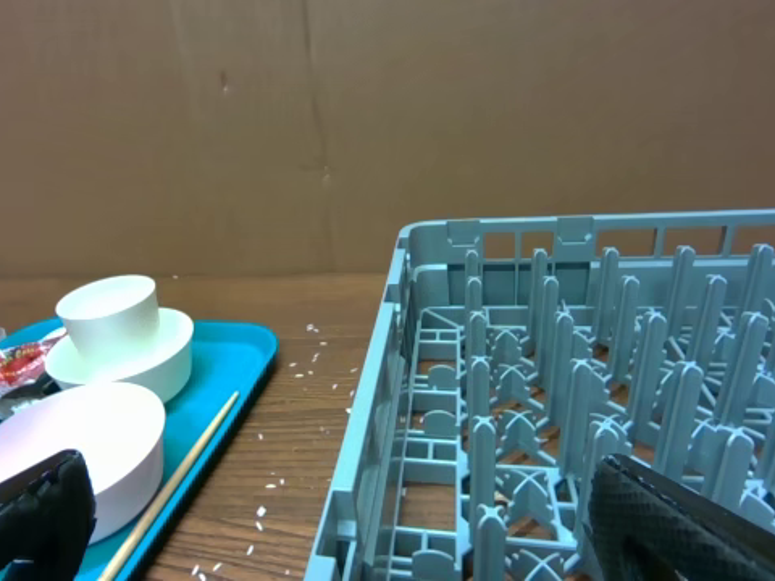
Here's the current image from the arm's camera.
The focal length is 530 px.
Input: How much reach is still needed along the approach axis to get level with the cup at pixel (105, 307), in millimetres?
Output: 288 millimetres
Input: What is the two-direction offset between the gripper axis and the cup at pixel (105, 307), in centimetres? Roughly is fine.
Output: 18 centimetres to the left, 11 centimetres down
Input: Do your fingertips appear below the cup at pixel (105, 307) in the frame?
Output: yes
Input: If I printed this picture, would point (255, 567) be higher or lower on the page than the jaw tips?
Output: lower
